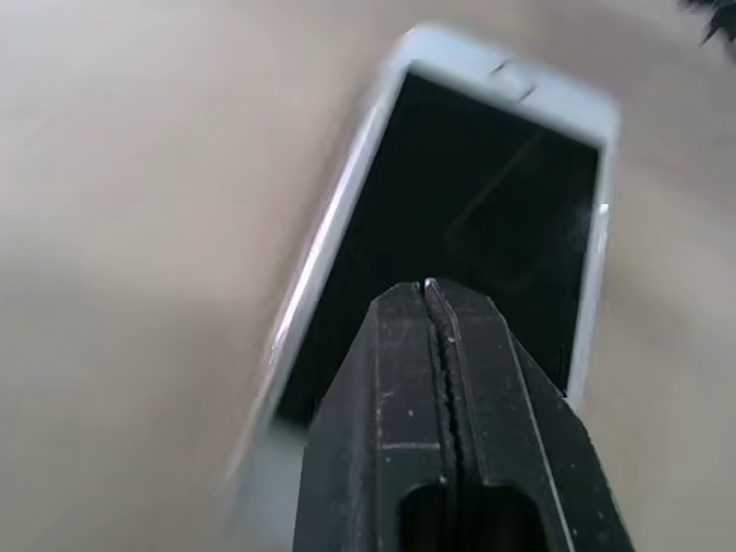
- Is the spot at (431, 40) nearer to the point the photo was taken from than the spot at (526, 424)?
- nope
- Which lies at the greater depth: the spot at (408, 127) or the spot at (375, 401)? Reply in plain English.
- Looks like the spot at (408, 127).
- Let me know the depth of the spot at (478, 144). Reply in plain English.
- I'd say 5.2 in.
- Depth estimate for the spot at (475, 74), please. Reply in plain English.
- The camera is 5.6 in from the spot at (475, 74).
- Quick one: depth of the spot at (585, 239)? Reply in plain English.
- 5.0 in or so.
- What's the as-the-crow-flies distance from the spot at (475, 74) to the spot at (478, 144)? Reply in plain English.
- Looks like 0.8 in.
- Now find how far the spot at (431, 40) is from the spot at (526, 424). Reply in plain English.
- It comes to 4.4 in.
